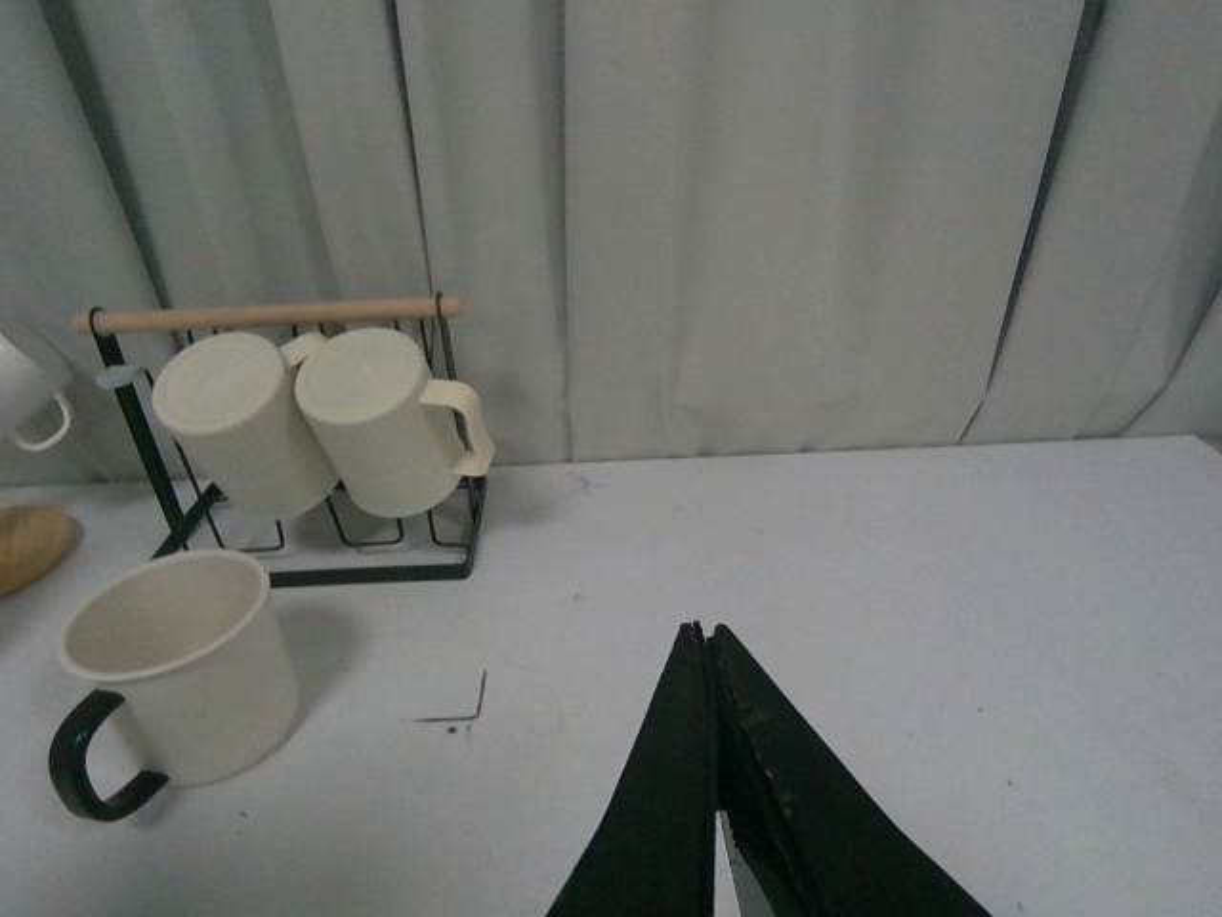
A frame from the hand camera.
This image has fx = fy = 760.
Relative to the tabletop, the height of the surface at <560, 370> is four inches.
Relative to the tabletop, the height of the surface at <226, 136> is eleven inches.
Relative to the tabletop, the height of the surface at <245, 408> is six inches.
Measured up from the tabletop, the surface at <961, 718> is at zero inches.
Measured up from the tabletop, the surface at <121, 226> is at nine inches.
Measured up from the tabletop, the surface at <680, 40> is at twelve inches.
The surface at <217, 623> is two inches above the tabletop.
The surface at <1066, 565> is zero inches above the tabletop.
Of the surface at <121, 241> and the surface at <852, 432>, the surface at <852, 432> is lower.
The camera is thirteen inches above the tabletop.
